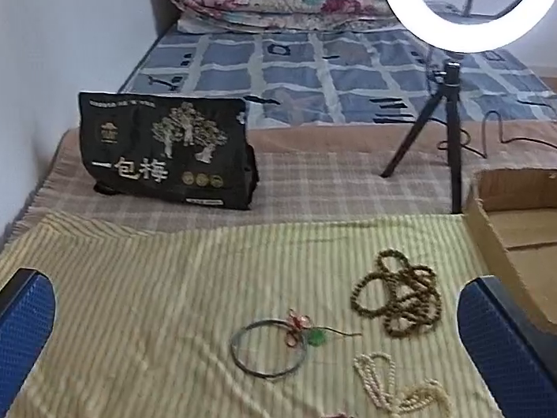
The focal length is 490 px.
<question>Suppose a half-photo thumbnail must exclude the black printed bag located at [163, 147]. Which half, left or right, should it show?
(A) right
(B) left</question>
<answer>(A)</answer>
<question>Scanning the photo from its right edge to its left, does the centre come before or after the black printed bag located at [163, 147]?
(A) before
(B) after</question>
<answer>(A)</answer>
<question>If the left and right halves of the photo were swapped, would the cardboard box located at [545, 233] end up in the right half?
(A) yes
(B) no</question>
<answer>(B)</answer>
